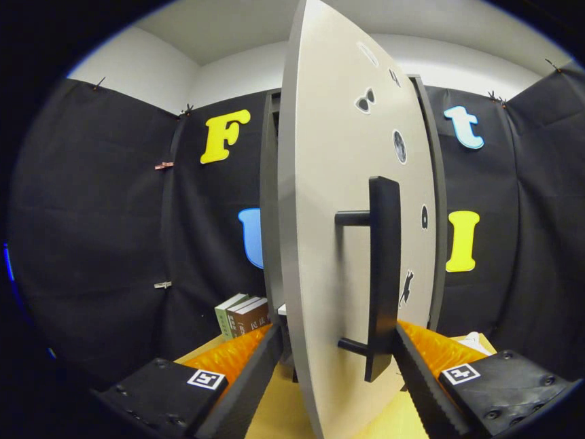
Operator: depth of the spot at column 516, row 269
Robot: 60.7 cm
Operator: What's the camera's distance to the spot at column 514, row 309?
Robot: 55.7 cm
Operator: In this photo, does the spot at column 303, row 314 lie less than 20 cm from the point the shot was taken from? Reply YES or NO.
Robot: YES
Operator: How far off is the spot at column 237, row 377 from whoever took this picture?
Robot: 7.5 cm
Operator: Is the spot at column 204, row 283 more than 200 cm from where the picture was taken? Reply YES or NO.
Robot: NO
